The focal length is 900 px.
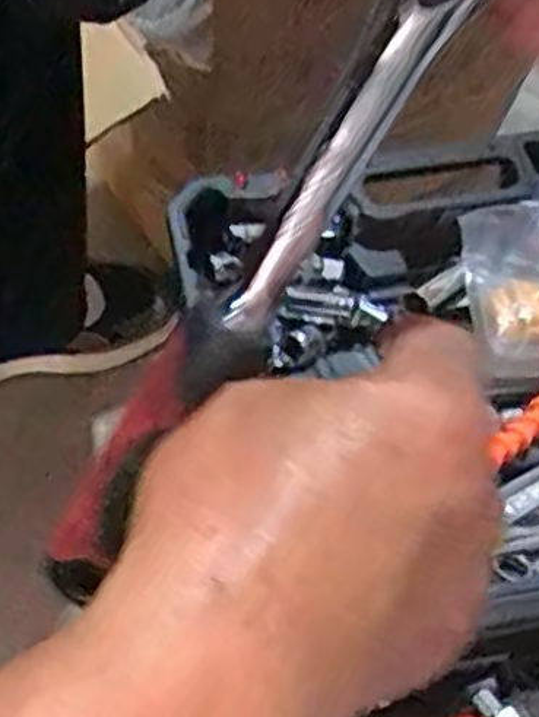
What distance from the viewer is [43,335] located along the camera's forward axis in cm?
73.8

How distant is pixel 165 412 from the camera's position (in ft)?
0.803

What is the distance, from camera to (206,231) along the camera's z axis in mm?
553

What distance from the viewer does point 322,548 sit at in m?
0.181

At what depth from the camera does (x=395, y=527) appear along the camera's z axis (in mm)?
189

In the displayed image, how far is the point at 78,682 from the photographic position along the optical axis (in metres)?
0.160

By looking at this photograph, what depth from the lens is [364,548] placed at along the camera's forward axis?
184 mm

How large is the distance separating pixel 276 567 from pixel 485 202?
1.318 ft

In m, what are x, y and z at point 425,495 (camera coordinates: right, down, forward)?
(0.033, 0.029, 0.194)

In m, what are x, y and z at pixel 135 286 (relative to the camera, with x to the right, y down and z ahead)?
(-0.114, -0.059, 0.754)

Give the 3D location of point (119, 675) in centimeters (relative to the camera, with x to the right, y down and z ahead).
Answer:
(-2.8, 5.8, 16.0)

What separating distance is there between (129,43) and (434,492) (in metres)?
0.482

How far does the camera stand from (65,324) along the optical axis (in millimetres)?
731

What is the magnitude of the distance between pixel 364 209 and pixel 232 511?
0.389 metres

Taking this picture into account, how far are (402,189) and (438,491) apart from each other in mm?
385

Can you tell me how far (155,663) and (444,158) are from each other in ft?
1.549

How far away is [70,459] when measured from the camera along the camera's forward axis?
0.755m
